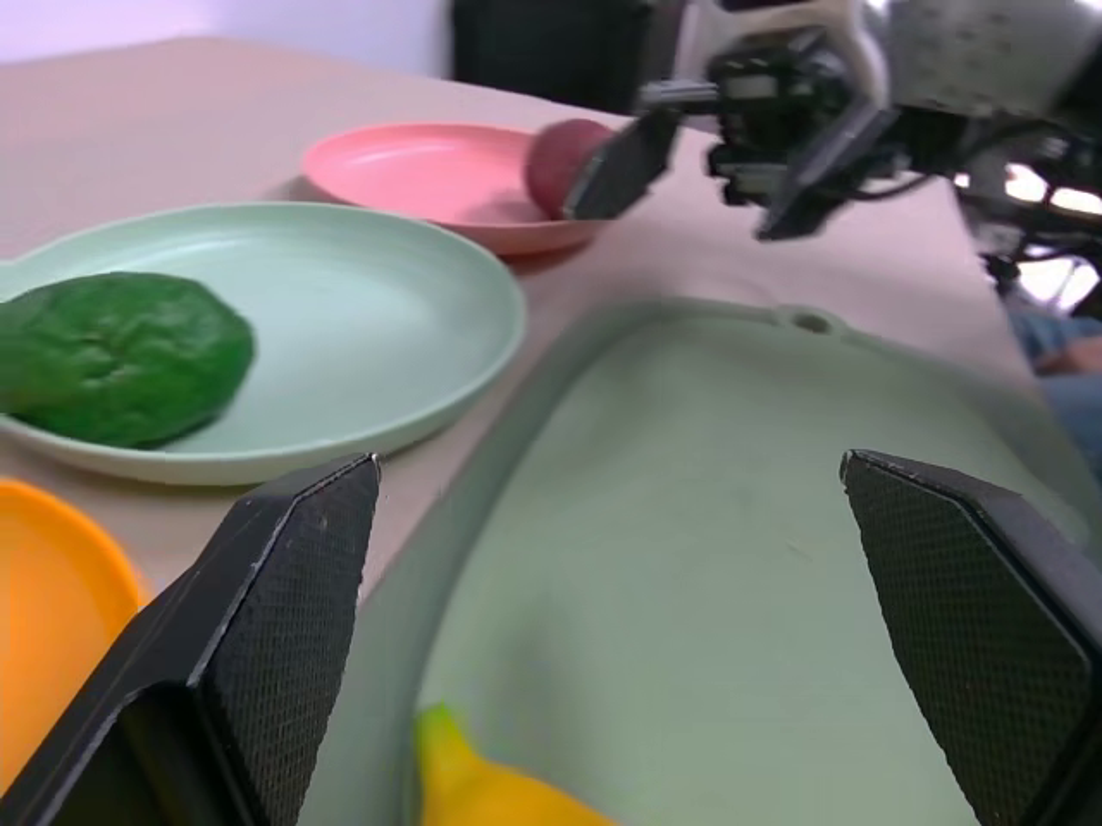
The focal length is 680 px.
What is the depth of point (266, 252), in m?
0.325
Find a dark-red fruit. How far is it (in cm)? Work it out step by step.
Position in the image: (562, 164)
Endpoints: (534, 202), (583, 119)
Span in the image = sqrt((583 - 534)^2 + (202 - 119)^2) = 96 px
Physical span ≈ 5.3 cm
Distance = focal length * physical span / span in the image = 680 * 5.3 / 96 = 37.5 cm
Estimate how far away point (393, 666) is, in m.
0.158
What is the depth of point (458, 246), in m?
0.313
